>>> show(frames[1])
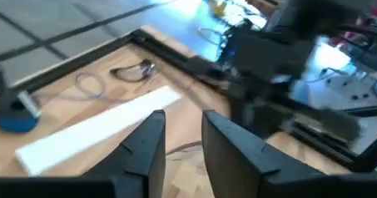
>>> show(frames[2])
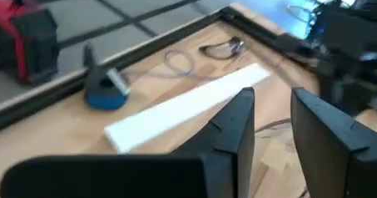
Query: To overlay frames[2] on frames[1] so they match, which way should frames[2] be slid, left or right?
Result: left
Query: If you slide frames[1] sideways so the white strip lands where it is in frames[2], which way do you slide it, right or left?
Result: right
